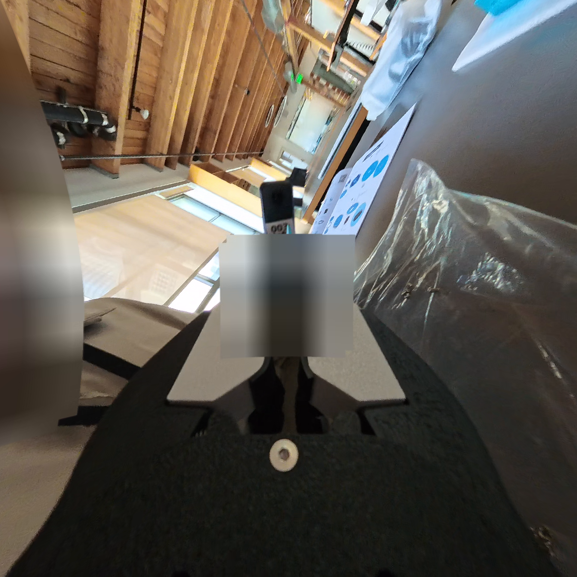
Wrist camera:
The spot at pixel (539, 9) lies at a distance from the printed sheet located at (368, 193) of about 0.214 m.
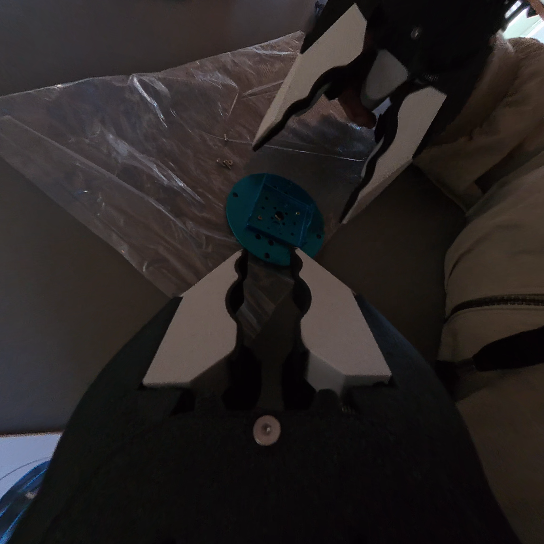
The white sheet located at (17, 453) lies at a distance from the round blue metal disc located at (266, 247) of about 0.153 m.
